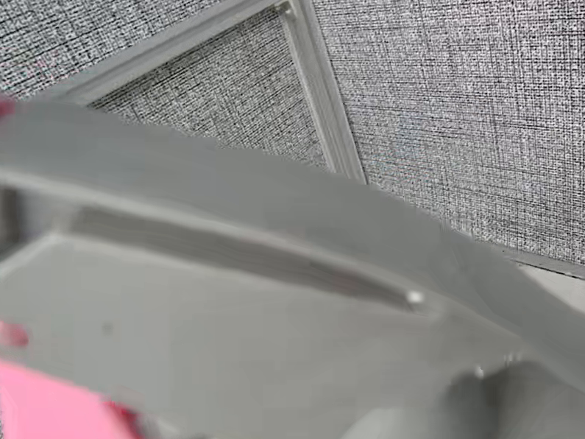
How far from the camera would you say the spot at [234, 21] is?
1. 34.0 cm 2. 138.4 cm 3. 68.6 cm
3

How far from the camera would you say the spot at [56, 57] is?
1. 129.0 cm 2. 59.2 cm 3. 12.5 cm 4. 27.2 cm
2

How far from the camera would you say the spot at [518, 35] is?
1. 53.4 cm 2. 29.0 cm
1

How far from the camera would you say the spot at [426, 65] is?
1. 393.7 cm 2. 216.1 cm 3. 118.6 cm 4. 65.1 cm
4

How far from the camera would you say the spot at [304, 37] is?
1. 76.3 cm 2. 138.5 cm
1

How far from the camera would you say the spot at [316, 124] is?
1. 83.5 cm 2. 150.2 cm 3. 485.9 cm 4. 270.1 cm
1

